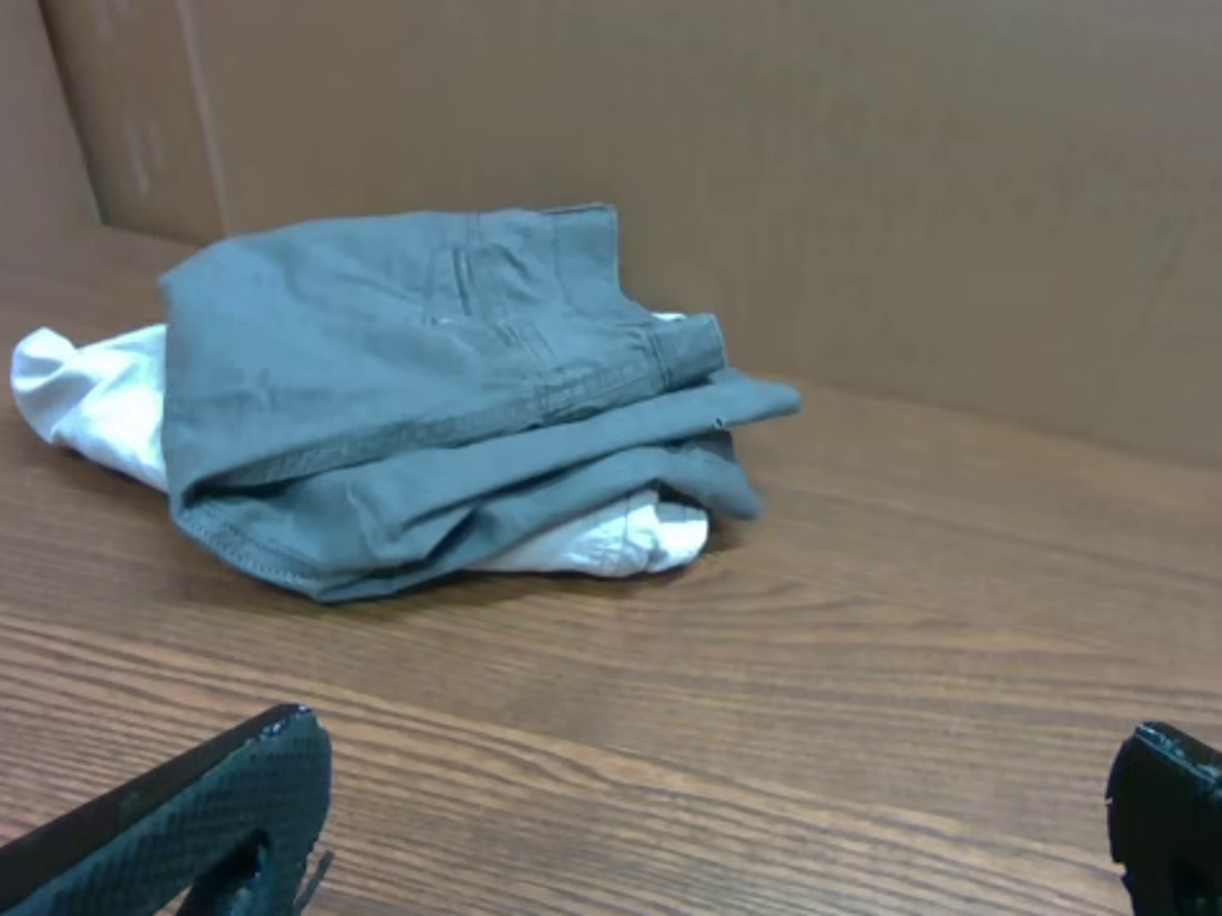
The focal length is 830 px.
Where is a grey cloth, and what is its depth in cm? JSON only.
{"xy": [432, 394], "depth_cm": 36.4}
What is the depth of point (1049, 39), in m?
0.48
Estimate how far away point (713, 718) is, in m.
0.32
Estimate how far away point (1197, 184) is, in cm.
51.7
